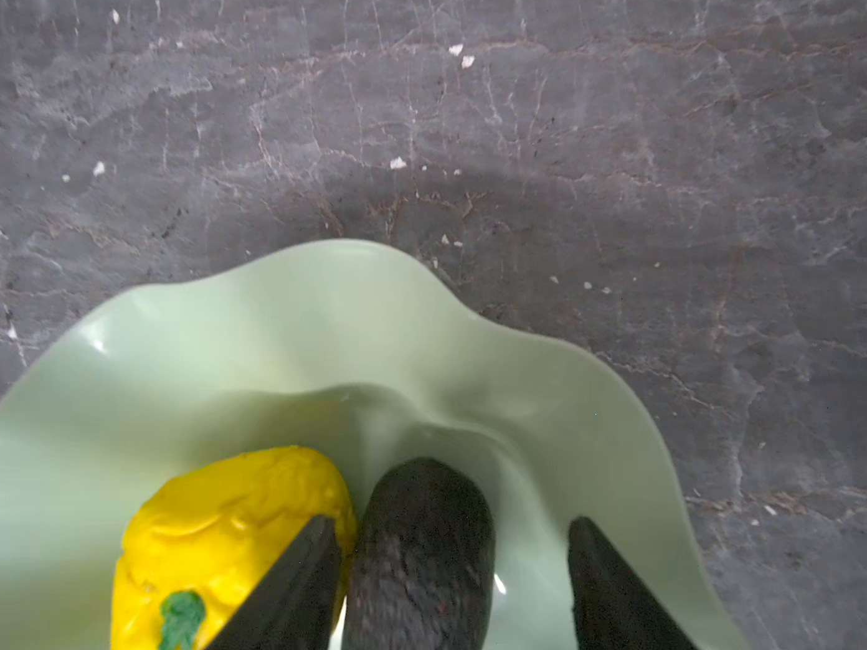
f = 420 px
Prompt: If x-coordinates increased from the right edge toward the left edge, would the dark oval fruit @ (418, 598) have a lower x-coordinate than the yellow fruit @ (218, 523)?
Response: Yes.

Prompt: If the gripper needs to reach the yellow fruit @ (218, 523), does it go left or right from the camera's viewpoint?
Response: Left.

